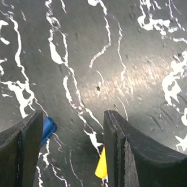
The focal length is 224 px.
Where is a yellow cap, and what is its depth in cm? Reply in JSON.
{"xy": [101, 166], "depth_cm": 21.5}
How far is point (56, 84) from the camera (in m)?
0.240
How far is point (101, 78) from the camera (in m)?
0.231
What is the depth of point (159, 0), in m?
0.227
